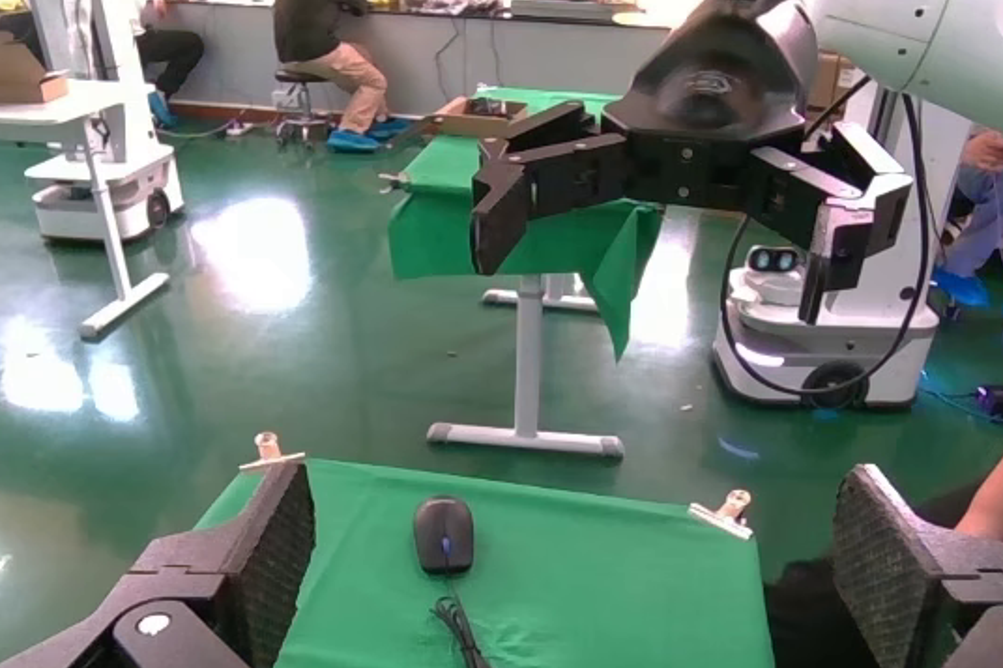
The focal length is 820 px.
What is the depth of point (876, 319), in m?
2.505
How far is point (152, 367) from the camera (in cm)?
268.8
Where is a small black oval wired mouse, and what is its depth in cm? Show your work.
Position in the image: (446, 537)
Edge pixels: (444, 498), (444, 573)
Size in the image = 573 - 498 = 75 px
True size ~ 7.8 cm
Depth = focal length * true size / size in the image = 820 * 7.8 / 75 = 85.3 cm
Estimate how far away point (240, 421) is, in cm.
245.7
